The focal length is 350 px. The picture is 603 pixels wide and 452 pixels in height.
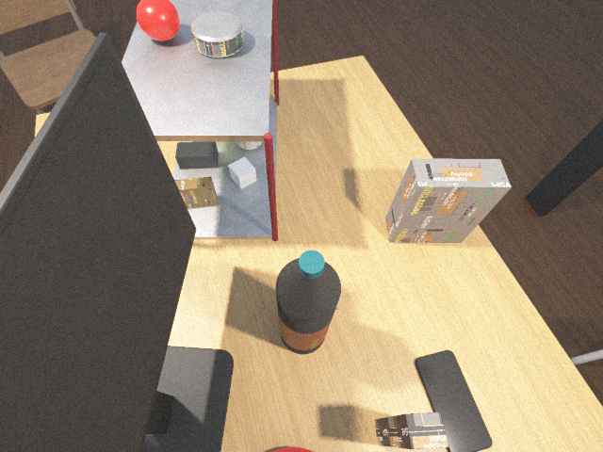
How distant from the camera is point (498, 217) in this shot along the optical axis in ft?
5.97

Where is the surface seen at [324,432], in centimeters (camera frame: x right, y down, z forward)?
(3.8, 34.5, 58.4)

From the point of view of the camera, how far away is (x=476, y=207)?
0.66m

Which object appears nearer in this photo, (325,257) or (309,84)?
(325,257)

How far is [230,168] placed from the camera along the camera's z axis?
0.80 m

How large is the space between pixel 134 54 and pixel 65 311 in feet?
1.57

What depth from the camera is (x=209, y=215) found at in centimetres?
78.2

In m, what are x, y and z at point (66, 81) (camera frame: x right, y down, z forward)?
(-1.054, -0.649, 1.571)

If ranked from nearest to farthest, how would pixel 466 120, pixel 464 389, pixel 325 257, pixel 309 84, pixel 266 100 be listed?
pixel 266 100, pixel 464 389, pixel 325 257, pixel 309 84, pixel 466 120

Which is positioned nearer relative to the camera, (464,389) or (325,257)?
(464,389)

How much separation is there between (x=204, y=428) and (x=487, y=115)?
92.70 inches

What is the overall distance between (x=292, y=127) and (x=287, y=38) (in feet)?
6.49

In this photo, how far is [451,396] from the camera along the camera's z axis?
2.003ft

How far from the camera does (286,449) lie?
21.83 inches

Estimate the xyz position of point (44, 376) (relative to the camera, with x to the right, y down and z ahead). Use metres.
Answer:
(-0.195, 0.114, 0.266)

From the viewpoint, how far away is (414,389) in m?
0.62

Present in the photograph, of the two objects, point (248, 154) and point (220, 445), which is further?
point (248, 154)

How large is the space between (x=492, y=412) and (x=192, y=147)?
0.81 metres

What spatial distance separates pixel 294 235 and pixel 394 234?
0.704 ft

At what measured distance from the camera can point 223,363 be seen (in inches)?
24.61

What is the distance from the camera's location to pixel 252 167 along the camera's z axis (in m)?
0.80

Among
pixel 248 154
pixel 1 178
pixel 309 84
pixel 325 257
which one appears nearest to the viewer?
pixel 325 257

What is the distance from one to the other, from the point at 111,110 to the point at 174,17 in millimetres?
343
